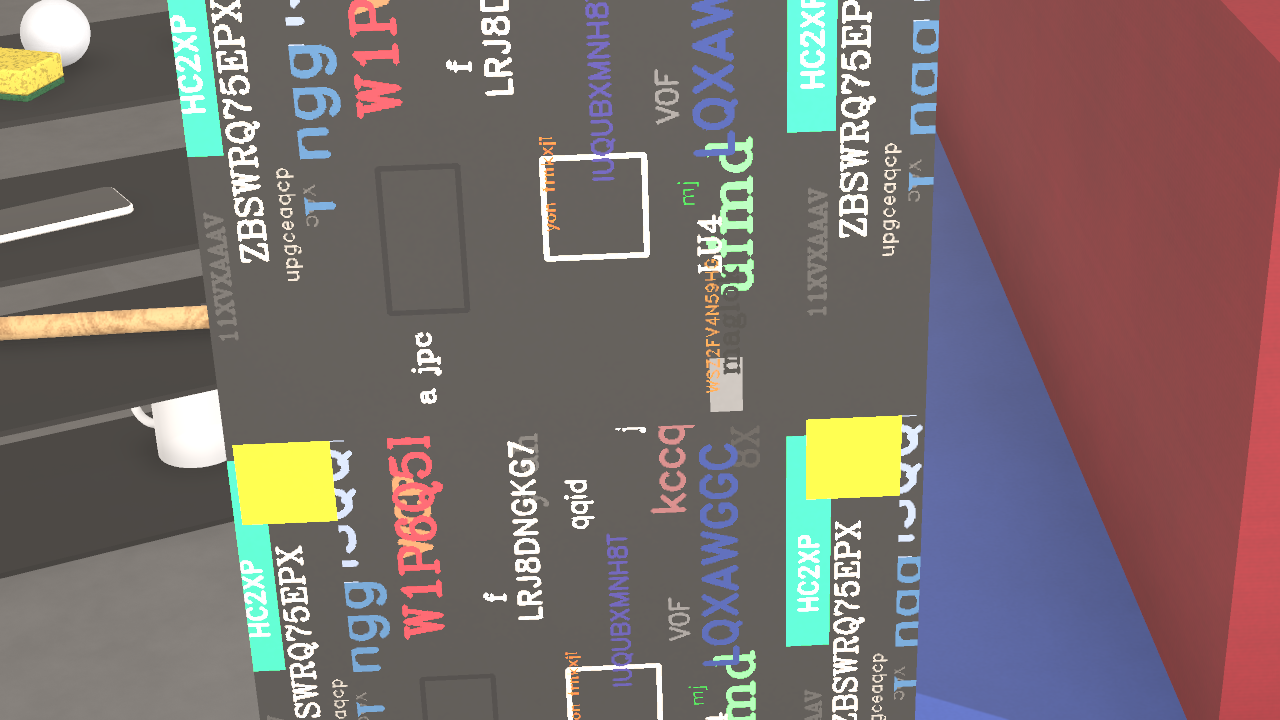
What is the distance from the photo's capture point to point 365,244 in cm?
25.8

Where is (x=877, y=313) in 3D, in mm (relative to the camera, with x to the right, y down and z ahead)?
(30, -6, 265)

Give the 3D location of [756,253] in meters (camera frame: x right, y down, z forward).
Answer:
(0.014, -0.013, 0.261)

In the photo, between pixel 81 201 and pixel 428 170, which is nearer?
pixel 428 170

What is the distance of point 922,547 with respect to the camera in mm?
411

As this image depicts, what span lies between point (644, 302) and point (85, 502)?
2045mm

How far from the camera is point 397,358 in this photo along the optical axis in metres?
0.265

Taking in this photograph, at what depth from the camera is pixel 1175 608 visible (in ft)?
1.192

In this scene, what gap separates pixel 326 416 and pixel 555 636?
0.146 feet

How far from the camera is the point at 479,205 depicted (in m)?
0.256

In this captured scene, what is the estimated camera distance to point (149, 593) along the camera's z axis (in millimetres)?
2059

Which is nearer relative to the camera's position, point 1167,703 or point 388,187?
point 388,187

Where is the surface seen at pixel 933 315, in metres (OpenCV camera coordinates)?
(0.071, -0.011, 0.509)

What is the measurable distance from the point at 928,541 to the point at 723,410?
0.504 ft

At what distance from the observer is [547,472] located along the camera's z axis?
27.3 cm

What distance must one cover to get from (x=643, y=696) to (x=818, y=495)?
3.9cm

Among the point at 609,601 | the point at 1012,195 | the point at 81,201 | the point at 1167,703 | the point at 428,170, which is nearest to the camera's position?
the point at 428,170

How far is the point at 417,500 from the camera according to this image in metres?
0.274

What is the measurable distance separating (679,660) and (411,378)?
0.055m

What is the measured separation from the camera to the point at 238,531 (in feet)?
0.901

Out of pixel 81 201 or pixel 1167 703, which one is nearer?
pixel 1167 703

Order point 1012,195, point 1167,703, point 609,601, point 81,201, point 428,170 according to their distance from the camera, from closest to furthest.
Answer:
point 428,170 < point 609,601 < point 1167,703 < point 1012,195 < point 81,201
